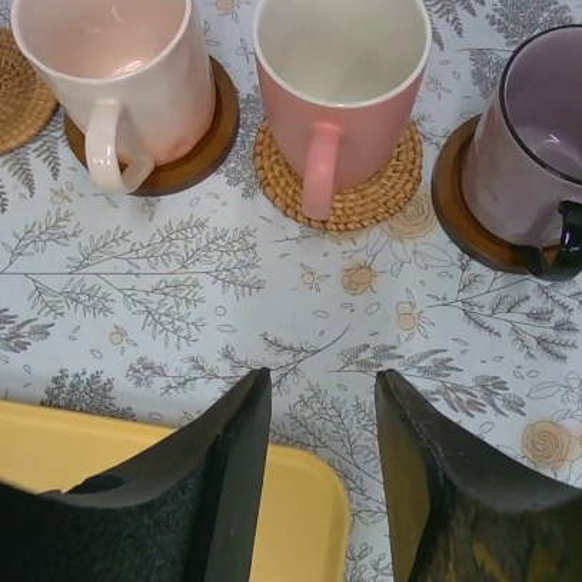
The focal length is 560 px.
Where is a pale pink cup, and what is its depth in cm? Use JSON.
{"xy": [341, 29], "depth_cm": 29.5}
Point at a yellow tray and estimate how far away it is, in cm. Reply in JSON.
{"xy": [39, 449], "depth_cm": 30.4}
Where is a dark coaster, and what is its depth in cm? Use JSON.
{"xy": [484, 246], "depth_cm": 33.0}
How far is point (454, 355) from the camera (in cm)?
32.5
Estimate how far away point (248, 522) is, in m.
0.108
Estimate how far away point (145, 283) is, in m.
0.333
